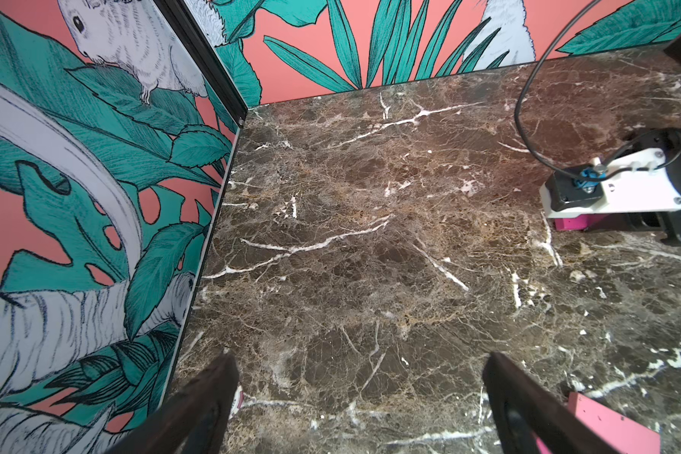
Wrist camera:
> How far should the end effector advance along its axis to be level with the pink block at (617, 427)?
6.0 centimetres
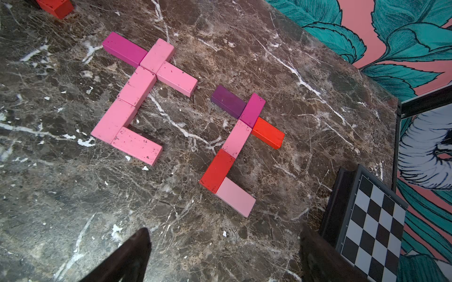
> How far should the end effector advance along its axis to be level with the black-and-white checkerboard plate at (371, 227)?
12.5 centimetres
